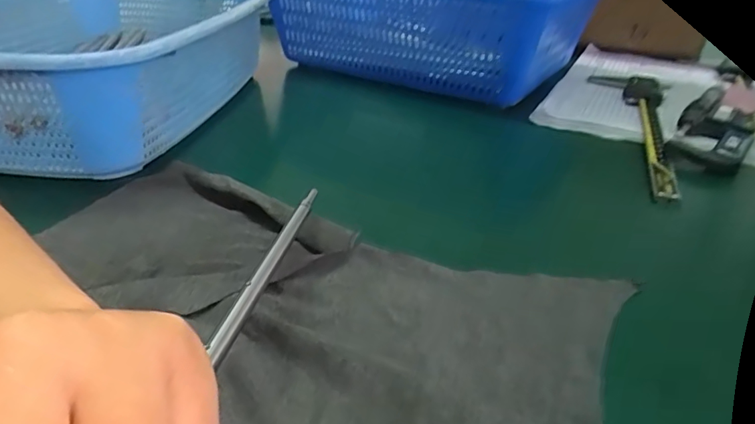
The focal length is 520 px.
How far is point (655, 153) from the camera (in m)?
0.453
